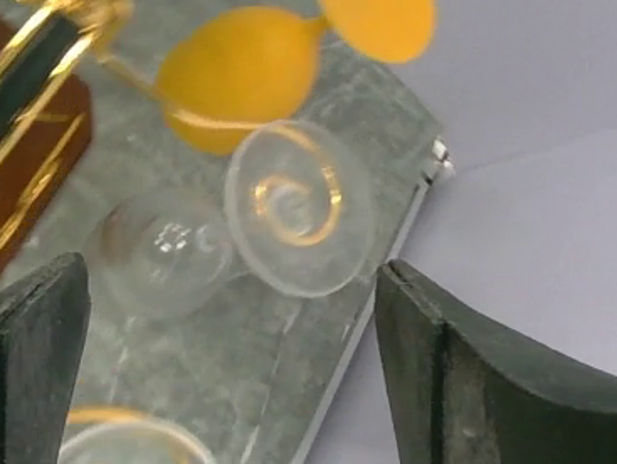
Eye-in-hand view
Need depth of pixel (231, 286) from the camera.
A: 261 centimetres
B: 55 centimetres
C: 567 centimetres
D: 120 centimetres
B
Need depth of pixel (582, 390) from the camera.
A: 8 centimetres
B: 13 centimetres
A
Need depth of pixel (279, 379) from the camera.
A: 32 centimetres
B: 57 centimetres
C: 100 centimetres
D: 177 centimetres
B
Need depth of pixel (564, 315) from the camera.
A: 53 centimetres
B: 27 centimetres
A
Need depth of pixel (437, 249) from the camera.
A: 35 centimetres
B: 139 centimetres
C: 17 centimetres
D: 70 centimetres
D
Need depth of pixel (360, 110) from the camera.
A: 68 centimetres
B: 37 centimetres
A
